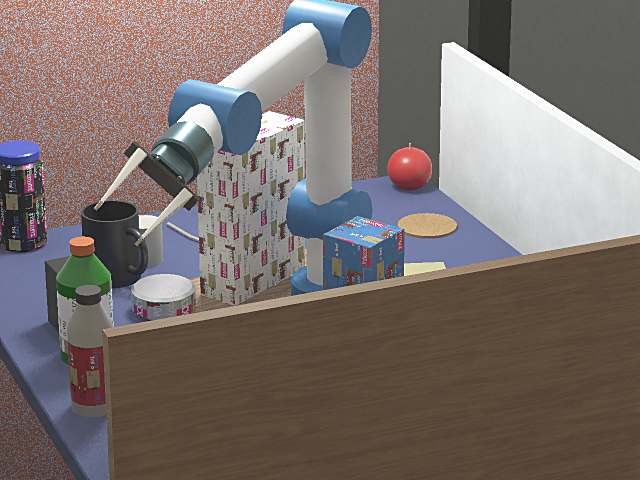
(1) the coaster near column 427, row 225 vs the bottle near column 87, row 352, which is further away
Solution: The coaster.
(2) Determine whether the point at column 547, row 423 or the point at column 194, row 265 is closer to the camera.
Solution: The point at column 547, row 423.
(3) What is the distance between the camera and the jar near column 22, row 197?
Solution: Approx. 2.87 m.
